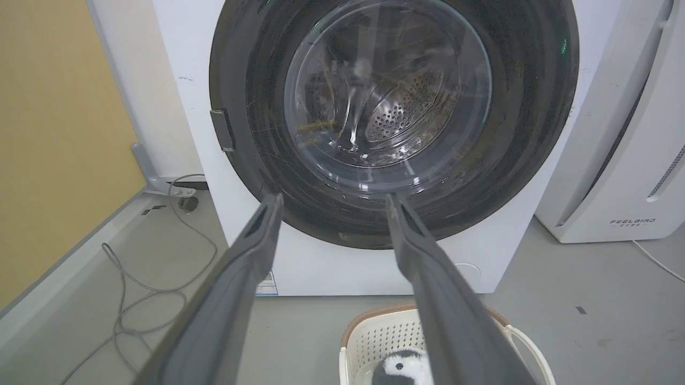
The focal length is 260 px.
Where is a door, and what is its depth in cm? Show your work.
Location: (535, 133)
Edge pixels: (214, 124), (563, 124)
Apparent size = 563 - 214 = 349 px
Physical size ≈ 48.3 cm
Distance = focal length * physical size / apparent size = 260 * 48.3 / 349 = 36.0 cm
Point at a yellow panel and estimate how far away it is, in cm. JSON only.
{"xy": [53, 133], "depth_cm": 67.9}
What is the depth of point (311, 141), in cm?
44.3
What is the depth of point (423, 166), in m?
0.465
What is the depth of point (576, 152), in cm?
69.8
